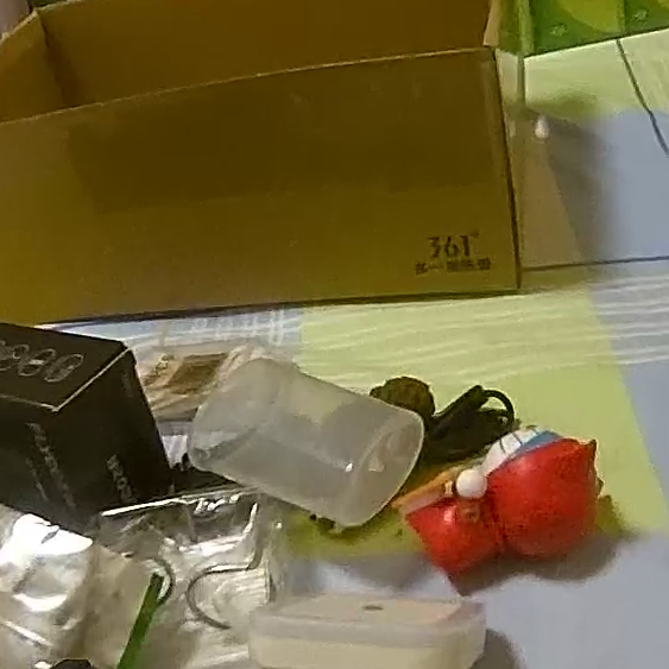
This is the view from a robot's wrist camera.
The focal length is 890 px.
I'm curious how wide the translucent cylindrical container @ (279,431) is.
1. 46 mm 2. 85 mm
1.
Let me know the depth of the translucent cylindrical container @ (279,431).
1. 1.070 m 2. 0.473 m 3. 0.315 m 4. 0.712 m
3.
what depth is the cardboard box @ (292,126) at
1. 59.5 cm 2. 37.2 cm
2.
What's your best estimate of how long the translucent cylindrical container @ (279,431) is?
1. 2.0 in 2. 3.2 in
2.
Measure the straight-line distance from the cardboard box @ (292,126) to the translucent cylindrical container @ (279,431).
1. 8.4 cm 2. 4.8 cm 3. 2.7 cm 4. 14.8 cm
4.
